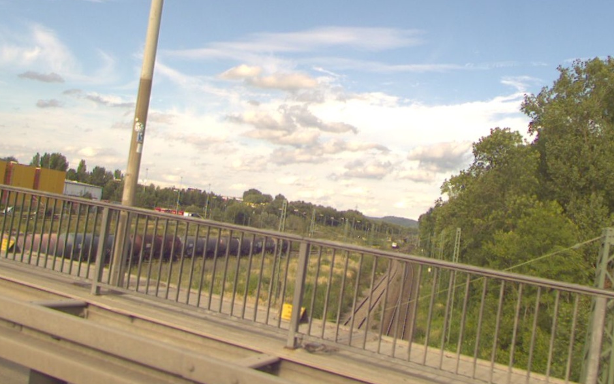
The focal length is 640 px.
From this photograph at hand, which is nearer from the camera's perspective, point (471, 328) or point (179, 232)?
point (179, 232)

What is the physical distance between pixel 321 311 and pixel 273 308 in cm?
799

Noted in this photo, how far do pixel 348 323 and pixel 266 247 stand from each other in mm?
63051

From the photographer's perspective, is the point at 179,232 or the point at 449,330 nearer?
the point at 179,232

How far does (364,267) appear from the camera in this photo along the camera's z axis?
18.3ft

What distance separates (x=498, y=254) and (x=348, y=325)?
17981 mm

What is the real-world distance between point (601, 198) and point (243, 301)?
44.9 meters

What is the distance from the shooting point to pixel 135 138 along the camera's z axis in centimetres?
734

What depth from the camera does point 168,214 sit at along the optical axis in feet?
21.6

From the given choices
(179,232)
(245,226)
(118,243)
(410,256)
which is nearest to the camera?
(410,256)

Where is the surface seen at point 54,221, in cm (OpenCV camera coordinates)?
(-290, 32, 737)

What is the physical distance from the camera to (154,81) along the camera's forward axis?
24.7ft

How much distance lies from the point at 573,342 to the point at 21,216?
22697 millimetres

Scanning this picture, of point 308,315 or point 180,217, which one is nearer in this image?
point 180,217

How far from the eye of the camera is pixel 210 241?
6.40 m

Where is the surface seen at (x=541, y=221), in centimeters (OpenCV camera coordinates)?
(1944, 231, 5351)

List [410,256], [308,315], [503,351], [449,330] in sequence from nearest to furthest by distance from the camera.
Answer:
1. [410,256]
2. [503,351]
3. [308,315]
4. [449,330]

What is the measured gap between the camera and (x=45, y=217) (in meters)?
7.41

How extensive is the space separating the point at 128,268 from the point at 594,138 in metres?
81.6

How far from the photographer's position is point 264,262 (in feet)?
19.8

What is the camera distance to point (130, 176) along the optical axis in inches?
287

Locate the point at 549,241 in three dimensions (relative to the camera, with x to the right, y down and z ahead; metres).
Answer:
(17.75, 3.50, 47.50)

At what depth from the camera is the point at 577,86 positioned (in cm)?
7986
